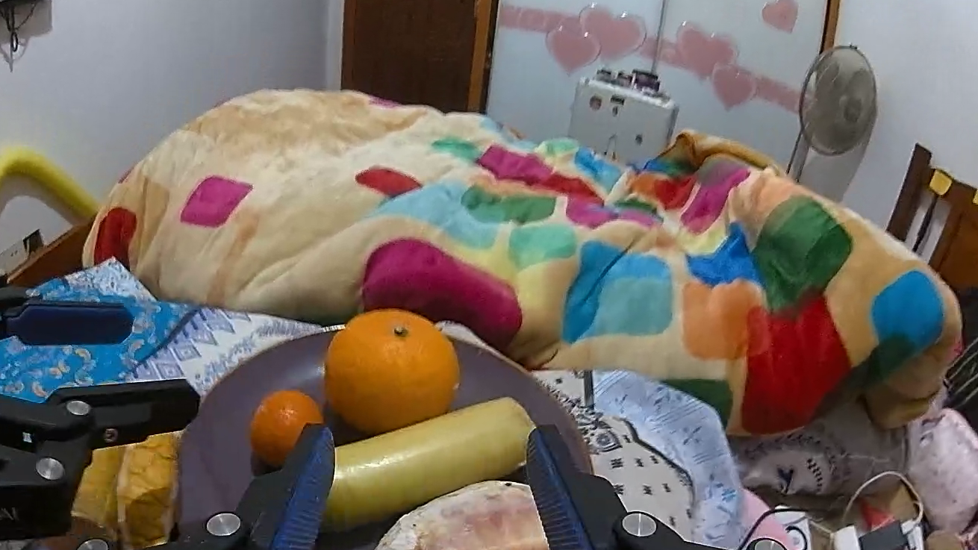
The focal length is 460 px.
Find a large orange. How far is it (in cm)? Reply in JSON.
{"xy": [393, 373], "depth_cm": 20.4}
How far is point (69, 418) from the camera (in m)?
0.093
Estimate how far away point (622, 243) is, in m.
0.508
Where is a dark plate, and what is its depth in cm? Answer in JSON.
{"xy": [218, 464], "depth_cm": 19.3}
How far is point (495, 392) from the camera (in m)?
0.252
